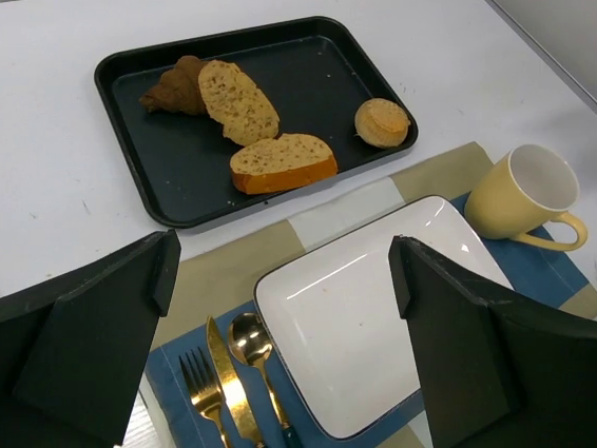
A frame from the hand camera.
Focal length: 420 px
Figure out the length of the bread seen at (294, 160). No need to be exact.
0.11 meters.
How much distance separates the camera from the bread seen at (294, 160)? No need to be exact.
0.43 meters.
